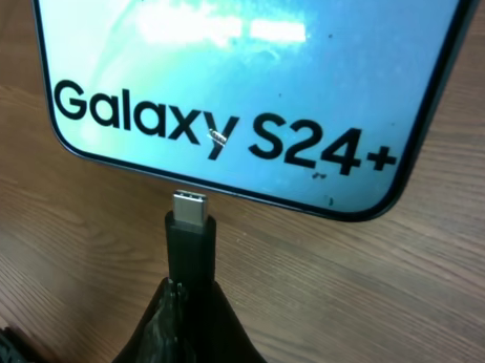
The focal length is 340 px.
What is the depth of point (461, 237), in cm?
32.7
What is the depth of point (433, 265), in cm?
33.1
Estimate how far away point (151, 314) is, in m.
0.07
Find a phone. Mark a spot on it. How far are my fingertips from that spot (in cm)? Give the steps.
Where the fingertips would meet: at (198, 298), depth ~ 9.5 cm
Phone: at (250, 91), depth ~ 5.9 cm
Ahead = object depth - fingertip depth = 5.9 - 9.5 = -3.6 cm
Right of the fingertips ~ 0.9 cm
Down from the fingertips ~ -4.9 cm
Distance = sqrt(ahead**2 + right**2 + down**2) = sqrt((-3.6)**2 + 0.9**2 + (-4.9)**2) = 6.1 cm
